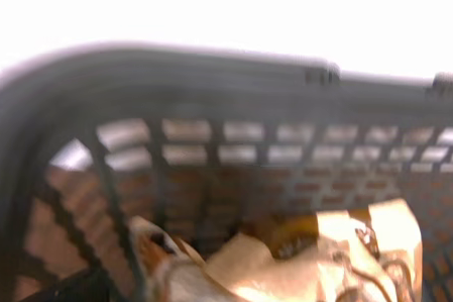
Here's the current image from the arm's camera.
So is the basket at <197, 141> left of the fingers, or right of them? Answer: Left.
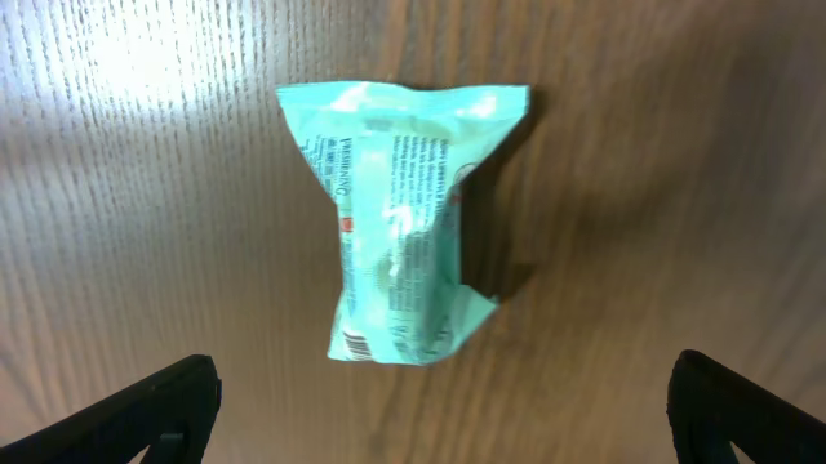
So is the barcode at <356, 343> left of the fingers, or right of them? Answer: Left.
